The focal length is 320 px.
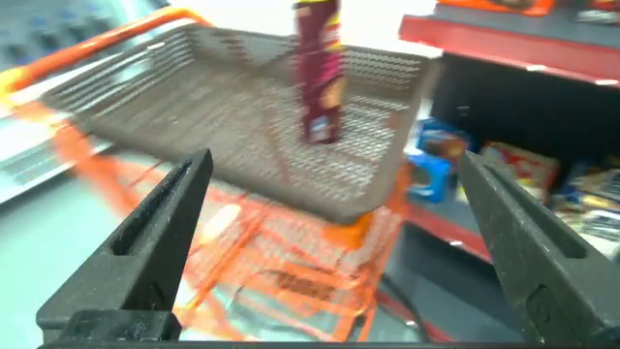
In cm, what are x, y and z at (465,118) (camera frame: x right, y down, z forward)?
(38.6, -14.0, 78.5)

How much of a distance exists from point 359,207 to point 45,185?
1.93 meters

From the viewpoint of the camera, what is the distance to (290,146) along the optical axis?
502 millimetres

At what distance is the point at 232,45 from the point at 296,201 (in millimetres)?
410

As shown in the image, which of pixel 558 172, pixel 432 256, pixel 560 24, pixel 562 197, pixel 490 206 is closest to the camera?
pixel 490 206

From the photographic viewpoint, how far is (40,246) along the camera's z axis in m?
1.43

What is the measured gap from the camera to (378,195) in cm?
34.9

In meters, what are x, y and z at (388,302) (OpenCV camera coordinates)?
(0.254, 0.394, 1.001)

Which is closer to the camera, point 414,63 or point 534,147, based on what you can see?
point 414,63

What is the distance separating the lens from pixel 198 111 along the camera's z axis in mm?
585

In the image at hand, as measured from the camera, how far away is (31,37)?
124.3 cm

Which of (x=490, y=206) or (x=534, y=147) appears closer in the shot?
(x=490, y=206)

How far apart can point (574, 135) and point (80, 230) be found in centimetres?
180.3

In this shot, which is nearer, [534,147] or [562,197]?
[562,197]

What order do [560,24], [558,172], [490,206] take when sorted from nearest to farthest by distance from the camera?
[490,206] < [560,24] < [558,172]

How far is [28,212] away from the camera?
1558 mm

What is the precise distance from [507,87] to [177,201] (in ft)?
2.48

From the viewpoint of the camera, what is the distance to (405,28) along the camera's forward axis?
52.4 cm

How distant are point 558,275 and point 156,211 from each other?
0.11m

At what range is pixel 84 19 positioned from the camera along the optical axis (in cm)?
128.4

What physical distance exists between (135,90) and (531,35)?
26.41 inches

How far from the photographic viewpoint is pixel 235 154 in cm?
50.3

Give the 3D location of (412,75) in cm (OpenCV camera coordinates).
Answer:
(17.2, -16.5, 52.8)
